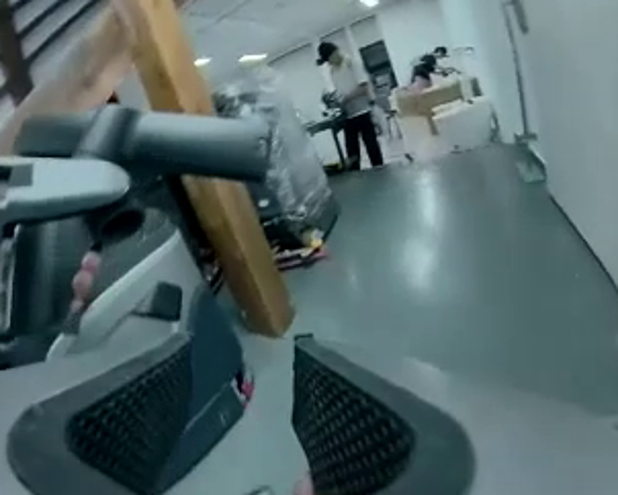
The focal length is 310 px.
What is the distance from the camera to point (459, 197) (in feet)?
6.346

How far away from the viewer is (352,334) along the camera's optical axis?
3.967 ft

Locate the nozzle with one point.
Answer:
[170, 142]

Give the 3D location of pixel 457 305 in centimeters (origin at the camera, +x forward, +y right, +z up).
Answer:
(114.5, 54.8, -22.5)

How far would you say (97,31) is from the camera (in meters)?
0.696

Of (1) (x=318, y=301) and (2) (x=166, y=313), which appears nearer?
(2) (x=166, y=313)

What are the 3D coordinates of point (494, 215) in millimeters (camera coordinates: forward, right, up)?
(1576, 988, 133)

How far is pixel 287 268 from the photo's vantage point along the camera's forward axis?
1.766 metres

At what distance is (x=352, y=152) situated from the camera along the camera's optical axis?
3.378 m

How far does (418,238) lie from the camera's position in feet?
5.487

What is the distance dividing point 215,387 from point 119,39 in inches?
48.25

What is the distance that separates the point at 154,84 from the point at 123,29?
25.0 centimetres

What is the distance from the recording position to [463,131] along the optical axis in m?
3.357

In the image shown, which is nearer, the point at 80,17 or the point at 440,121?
the point at 80,17

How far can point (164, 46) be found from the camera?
0.788 meters

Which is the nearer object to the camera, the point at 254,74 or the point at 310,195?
the point at 254,74

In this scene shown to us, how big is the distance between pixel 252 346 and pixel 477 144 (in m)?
3.427

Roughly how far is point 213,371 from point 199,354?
0.286 ft
